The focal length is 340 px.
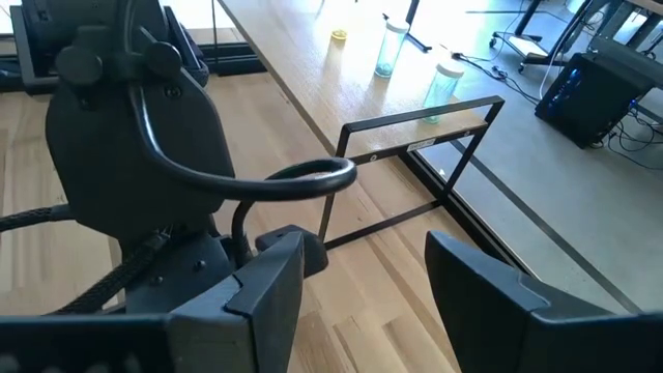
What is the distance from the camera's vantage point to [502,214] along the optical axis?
5.724 feet

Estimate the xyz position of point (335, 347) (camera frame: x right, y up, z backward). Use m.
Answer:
(-0.003, -0.157, -0.326)

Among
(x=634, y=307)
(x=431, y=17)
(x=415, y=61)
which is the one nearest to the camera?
(x=415, y=61)

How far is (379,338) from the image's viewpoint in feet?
1.116

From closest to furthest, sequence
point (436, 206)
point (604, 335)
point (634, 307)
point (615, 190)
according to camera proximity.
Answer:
point (604, 335)
point (436, 206)
point (634, 307)
point (615, 190)

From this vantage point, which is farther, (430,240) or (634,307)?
(634,307)

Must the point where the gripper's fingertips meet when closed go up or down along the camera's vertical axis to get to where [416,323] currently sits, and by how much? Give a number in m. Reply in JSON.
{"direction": "down", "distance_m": 0.128}

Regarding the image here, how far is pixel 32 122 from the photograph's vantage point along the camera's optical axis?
445 millimetres

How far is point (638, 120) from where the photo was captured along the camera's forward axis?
8.828ft

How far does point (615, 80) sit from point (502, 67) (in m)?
1.086

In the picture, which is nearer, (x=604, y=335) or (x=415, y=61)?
(x=604, y=335)

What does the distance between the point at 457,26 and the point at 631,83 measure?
194.1cm

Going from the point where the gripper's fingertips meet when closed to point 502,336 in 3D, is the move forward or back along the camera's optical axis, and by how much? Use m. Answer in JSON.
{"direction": "back", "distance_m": 0.043}

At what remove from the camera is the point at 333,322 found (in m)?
0.342

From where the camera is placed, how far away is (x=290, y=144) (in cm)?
51.8

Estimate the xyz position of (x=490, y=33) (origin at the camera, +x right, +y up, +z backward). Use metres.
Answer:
(1.651, 1.665, -3.621)

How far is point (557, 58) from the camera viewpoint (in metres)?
3.058

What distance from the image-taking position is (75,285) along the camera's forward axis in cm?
31.8

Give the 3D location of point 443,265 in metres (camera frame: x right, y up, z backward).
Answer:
(0.029, -0.022, -0.092)

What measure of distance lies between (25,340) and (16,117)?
585 millimetres

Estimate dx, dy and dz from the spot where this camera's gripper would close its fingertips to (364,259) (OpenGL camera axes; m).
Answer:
(0.020, -0.069, -0.292)

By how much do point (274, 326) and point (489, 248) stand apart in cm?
42.4

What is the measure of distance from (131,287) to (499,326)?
0.572 ft

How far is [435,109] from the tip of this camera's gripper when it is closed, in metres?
0.247

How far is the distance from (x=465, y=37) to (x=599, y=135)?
1.669 meters

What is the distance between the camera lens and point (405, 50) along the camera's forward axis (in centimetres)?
46.7

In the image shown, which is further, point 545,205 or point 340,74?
point 545,205
